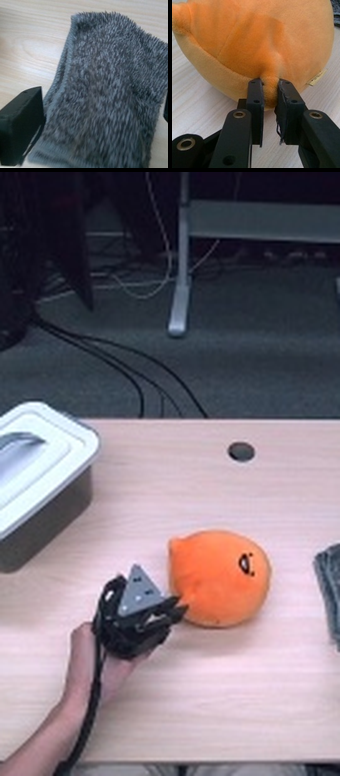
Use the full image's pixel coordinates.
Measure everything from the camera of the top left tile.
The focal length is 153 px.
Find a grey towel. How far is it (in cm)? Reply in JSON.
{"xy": [110, 84], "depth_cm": 11.4}
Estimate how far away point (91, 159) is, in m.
0.091
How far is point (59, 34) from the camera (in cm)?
19.7
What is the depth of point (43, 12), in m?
0.216
